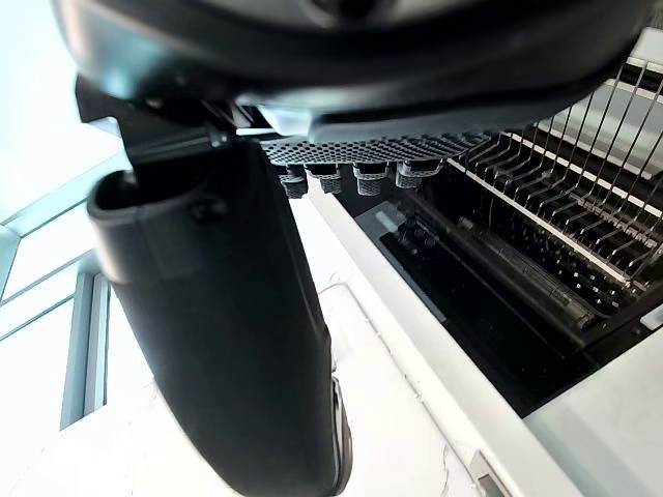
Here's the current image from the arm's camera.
Query: Distance of point (265, 402) from the lens?
Result: ~6.2 cm
Query: Camera distance of point (330, 466)?
Result: ~7.7 cm
Query: depth check: point (503, 194) beyond point (298, 332)? Return a boolean.
Result: True
Query: farther from camera: point (186, 253) or point (623, 428)?
Result: Point (623, 428)
Query: Judge whether point (97, 115) lies more than 8 cm away from the camera. Return a boolean.
Result: False
Query: Kindly provide the distance between point (298, 332) and point (503, 194).
Result: ~47.4 cm
Query: how far point (186, 253) from point (330, 466)
Result: ~6.3 cm
